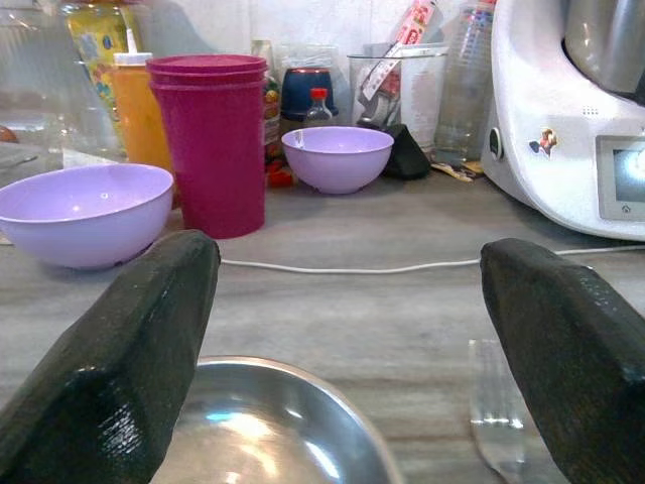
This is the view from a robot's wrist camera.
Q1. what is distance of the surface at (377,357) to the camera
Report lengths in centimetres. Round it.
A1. about 26cm

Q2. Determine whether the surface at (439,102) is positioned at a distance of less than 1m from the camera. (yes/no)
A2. yes

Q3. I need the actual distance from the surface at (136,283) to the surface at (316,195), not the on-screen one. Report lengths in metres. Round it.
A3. about 0.45m

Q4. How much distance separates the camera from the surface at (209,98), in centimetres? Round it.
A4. about 34cm

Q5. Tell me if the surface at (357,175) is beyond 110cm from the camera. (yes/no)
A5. no

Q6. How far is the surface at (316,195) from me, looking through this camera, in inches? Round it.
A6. about 20in

